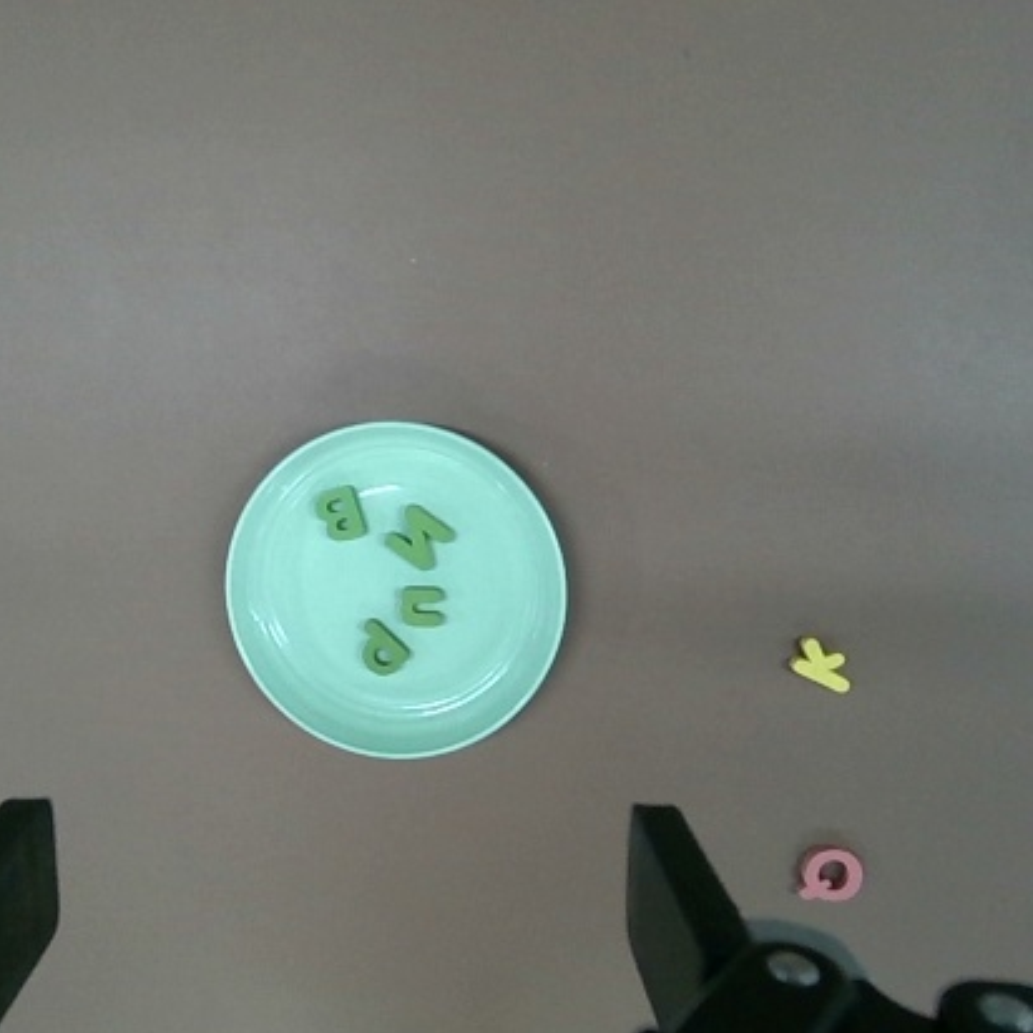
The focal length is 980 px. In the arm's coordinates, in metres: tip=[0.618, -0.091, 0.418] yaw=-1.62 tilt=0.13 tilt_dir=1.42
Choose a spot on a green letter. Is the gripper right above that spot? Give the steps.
Green letter: at (426, 529)
Going straight down, the gripper lands at: (475, 541)
Offset right in the image ≈ -0.029 m
Offset up in the image ≈ 0.009 m
Image right, in the arm's axes = (cos(yaw), sin(yaw)) = (cos(-1.62), sin(-1.62)) = (-0.049, -0.999)
Image up, in the arm's axes = (-sin(yaw), cos(yaw)) = (0.999, -0.049)
Move = offset right × image right + offset up × image up = -0.029 × (-0.049, -0.999) + 0.009 × (0.999, -0.049) = (0.010, 0.029) m
Goal = tip + move = (0.618, -0.091) + (0.010, 0.029) = (0.628, -0.062) m
Length of the move = √(0.010² + 0.029²) = 0.031 m
Lined up (within 0.02 m)? 0.031 ≥ 0.02, so no
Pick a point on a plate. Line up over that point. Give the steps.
Plate: at (398, 579)
Going straight down, the gripper lands at: (475, 541)
Offset right in the image ≈ -0.047 m
Offset up in the image ≈ -0.022 m
Image right, in the arm's axes = (cos(yaw), sin(yaw)) = (cos(-1.62), sin(-1.62)) = (-0.049, -0.999)
Image up, in the arm's axes = (-sin(yaw), cos(yaw)) = (0.999, -0.049)
Move = offset right × image right + offset up × image up = -0.047 × (-0.049, -0.999) + (-0.022) × (0.999, -0.049) = (-0.020, 0.048) m
Goal = tip + move = (0.618, -0.091) + (-0.020, 0.048) = (0.598, -0.043) m
Length of the move = √((-0.020)² + 0.048²) = 0.052 m
Lined up to begin with (within 0.02 m)? 0.052 ≥ 0.02, so no
